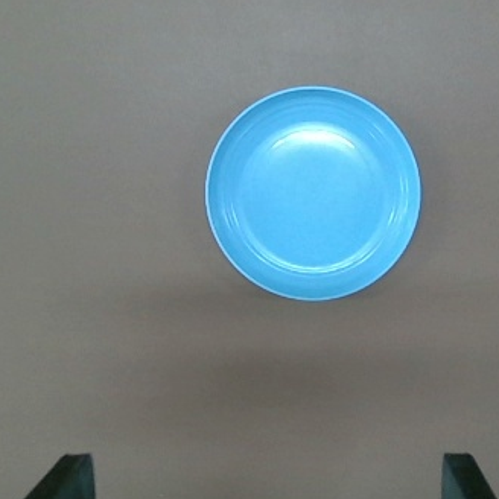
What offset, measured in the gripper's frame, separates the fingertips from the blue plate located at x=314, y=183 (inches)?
right by 0.6 in; up by 3.3 in; forward by 15.9 in

